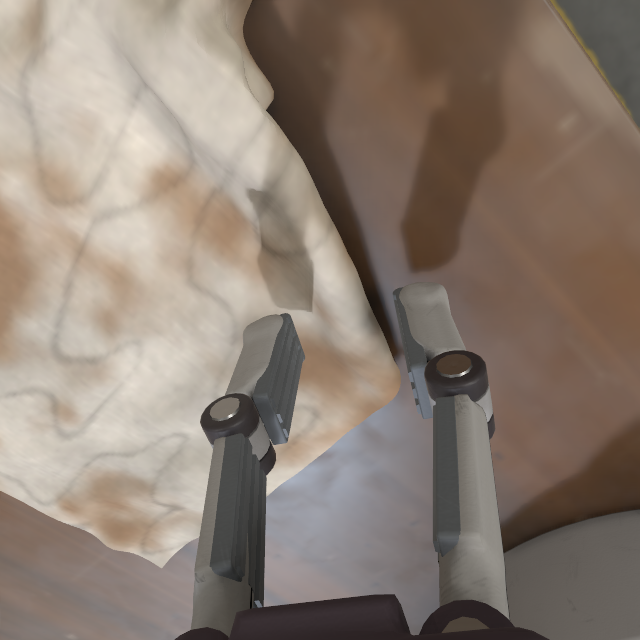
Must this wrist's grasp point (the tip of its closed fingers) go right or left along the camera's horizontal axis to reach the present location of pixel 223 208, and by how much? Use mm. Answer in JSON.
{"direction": "left", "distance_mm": 33}

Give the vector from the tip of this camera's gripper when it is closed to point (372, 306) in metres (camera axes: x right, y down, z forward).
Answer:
(0.009, -0.013, 0.027)

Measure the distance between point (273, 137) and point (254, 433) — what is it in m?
0.064

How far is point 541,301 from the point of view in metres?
0.152

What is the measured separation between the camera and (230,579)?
79mm

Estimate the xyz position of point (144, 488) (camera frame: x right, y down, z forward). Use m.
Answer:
(-0.067, 0.064, 0.198)

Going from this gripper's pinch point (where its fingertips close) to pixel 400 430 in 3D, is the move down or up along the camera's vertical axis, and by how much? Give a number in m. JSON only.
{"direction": "down", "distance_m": 0.029}

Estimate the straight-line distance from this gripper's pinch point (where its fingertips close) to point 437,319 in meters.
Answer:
0.025

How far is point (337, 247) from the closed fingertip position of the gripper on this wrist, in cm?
2.8

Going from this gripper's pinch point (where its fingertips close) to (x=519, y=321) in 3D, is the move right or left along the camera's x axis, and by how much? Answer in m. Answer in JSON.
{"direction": "right", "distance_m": 0.054}

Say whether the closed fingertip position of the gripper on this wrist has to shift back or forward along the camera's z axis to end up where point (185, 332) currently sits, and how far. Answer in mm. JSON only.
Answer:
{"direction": "forward", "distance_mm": 33}

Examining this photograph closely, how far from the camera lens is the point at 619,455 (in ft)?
0.595

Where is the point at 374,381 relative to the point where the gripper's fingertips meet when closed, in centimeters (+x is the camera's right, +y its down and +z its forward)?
(1.0, 1.0, 2.8)

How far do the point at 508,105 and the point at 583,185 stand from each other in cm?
3.0

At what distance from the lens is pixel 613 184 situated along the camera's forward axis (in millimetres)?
134

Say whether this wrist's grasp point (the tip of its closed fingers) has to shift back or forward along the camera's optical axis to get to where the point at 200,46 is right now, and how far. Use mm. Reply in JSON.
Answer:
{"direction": "back", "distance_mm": 24}

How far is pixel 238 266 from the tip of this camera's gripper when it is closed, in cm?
4.3

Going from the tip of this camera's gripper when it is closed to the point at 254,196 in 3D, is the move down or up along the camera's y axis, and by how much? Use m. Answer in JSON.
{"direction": "up", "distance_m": 0.040}

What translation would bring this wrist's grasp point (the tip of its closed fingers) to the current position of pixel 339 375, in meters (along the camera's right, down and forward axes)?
(0.000, 0.009, 0.038)

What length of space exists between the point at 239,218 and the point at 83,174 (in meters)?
0.043
